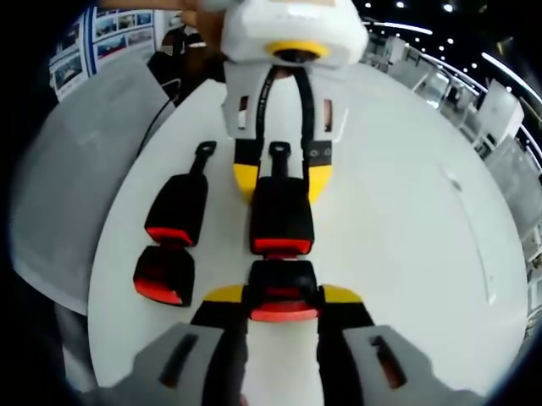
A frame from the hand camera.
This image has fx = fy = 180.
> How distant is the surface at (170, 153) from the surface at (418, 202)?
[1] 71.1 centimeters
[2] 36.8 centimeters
[2]
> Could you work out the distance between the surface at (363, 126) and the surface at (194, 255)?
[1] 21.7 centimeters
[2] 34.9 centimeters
[2]
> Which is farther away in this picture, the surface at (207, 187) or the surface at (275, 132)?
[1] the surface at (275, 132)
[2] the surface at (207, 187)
[1]
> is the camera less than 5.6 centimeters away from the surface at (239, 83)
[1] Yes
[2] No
[2]
